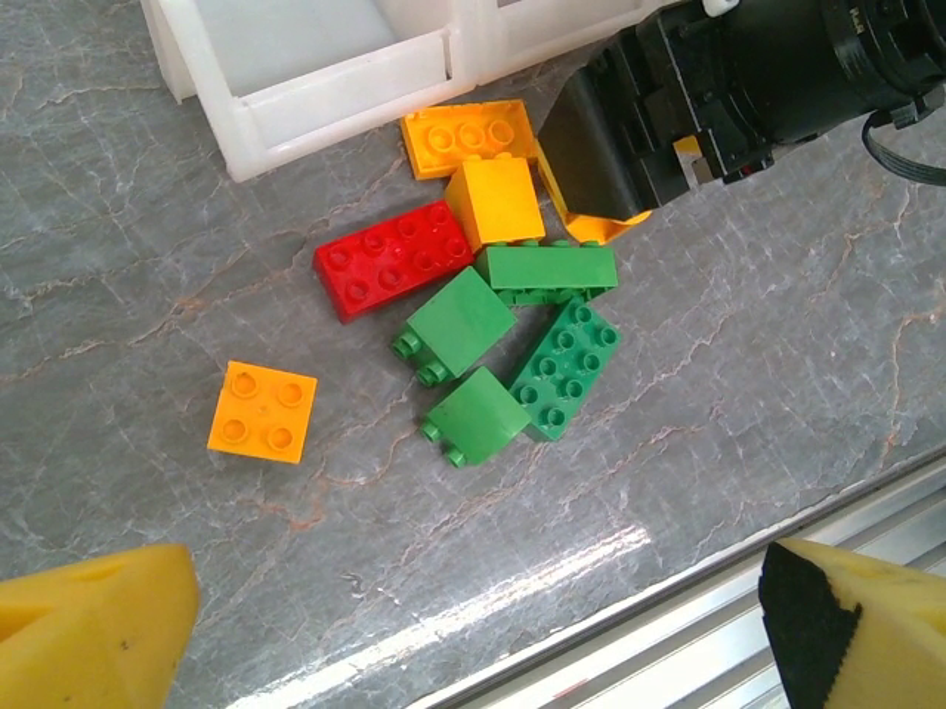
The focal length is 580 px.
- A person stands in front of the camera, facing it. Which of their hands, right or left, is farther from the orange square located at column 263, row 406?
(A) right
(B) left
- B
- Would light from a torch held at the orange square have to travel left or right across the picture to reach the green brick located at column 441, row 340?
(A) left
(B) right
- B
